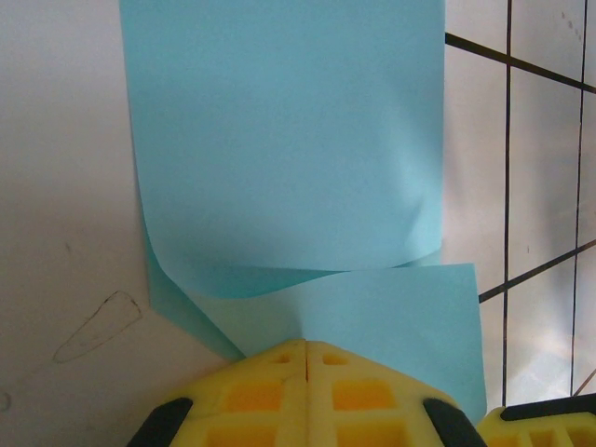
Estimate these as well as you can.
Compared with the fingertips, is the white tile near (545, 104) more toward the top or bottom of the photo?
top
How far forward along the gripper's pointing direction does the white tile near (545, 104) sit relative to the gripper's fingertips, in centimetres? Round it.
12
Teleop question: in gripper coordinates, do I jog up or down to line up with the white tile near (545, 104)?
up
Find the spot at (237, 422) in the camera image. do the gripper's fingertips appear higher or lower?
higher
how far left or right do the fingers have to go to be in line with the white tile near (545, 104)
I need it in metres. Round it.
right by 0.12
